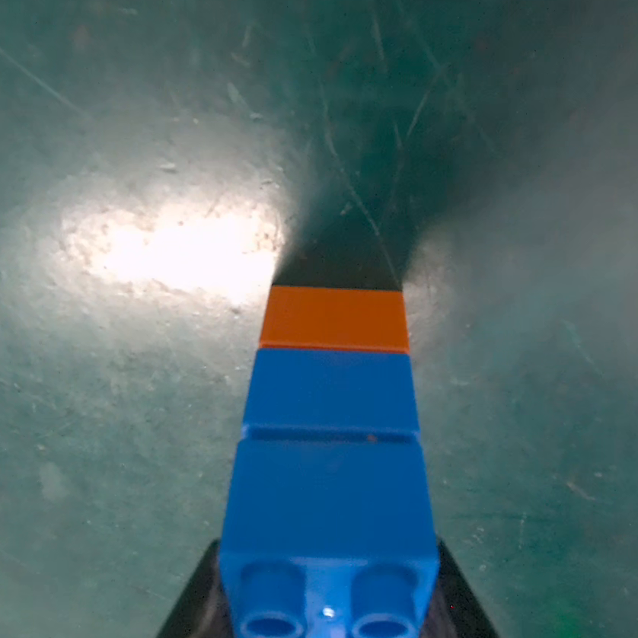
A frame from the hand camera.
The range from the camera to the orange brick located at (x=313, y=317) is 11.3 cm.
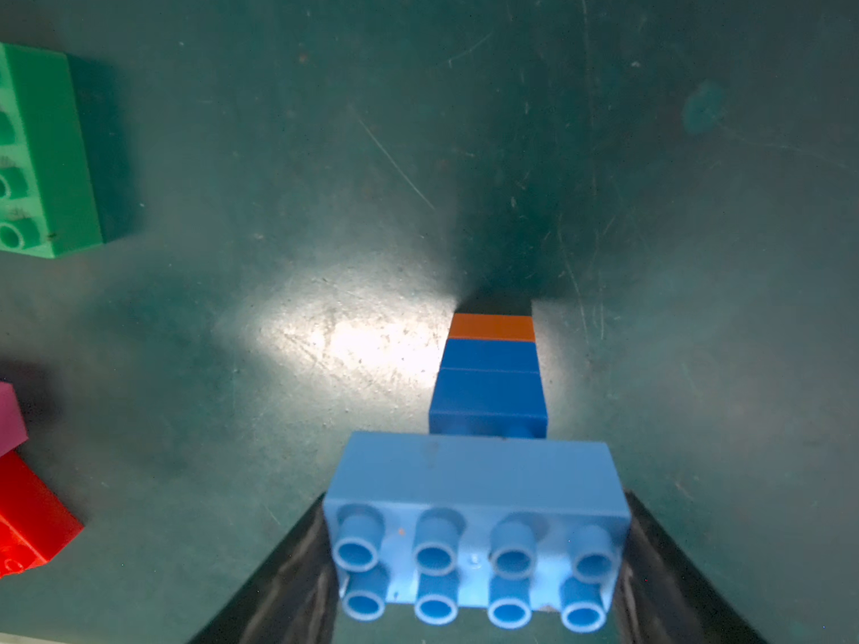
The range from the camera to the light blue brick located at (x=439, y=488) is 7.9 cm.
